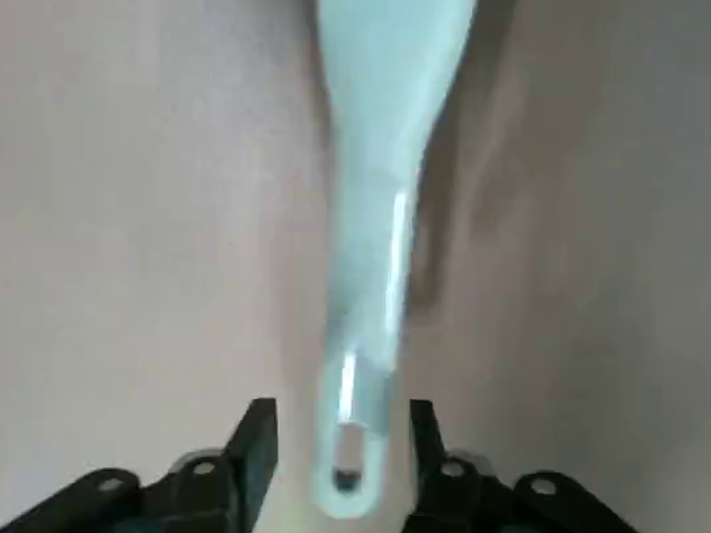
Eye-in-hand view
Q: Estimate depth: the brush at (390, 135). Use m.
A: Roughly 0.128 metres.
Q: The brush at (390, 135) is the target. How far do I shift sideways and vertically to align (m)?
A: It needs 0.013 metres right and 0.085 metres up.
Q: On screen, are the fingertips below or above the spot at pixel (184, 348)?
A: In the image, the fingertips are below the spot at pixel (184, 348).
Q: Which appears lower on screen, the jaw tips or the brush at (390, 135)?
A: The jaw tips are lower in the image.
